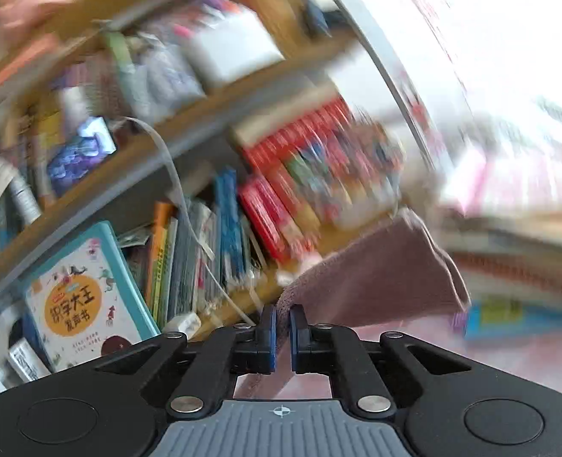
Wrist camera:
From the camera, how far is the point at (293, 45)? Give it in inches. 17.5 inches
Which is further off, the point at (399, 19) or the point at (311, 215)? the point at (399, 19)
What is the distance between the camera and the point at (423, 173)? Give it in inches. 18.6 inches
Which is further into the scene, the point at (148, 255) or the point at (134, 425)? the point at (148, 255)
